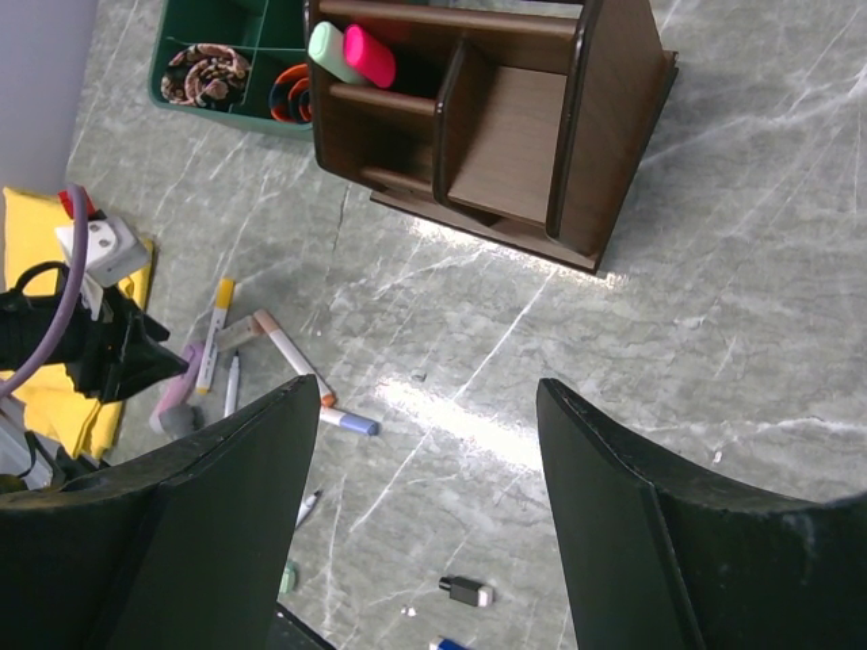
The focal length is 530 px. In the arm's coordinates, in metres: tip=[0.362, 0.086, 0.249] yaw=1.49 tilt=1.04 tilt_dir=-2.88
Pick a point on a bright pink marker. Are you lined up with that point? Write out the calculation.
Bright pink marker: pixel (369, 57)
Going straight down, the gripper lands at: (617, 372)
Error right in the picture ~ -0.115 m
Error up in the picture ~ 0.190 m
Picture right, in the arm's axes = (cos(yaw), sin(yaw)) = (cos(1.49), sin(1.49)) = (0.081, 0.997)
Picture up, in the arm's axes = (-sin(yaw), cos(yaw)) = (-0.997, 0.081)
Move = error right * picture right + error up * picture up = -0.115 * (0.081, 0.997) + 0.190 * (-0.997, 0.081) = (-0.199, -0.099) m
New position = tip + move = (0.362, 0.086) + (-0.199, -0.099) = (0.163, -0.013) m
Distance to move = sqrt((-0.199)**2 + (-0.099)**2) = 0.222 m
Lined up (within 0.02 m)? 0.222 >= 0.02, so no
